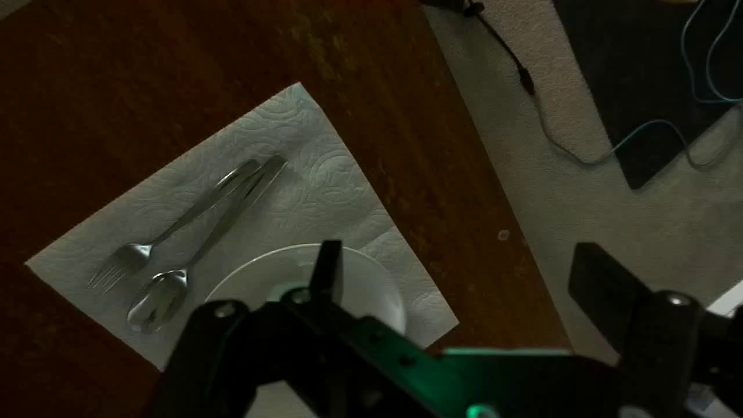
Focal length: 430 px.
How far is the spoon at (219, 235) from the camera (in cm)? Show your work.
Actual size ≈ 21.4 cm
Opposite edges: (133, 328), (286, 163)
Apparent size = √((286 − 133)² + (328 − 163)²) = 225 px
Distance from the camera = focal length × actual size / apparent size = 430 × 21.4 / 225 = 40.9 cm
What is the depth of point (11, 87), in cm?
31.1
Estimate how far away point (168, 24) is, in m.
0.324
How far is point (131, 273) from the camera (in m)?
0.384
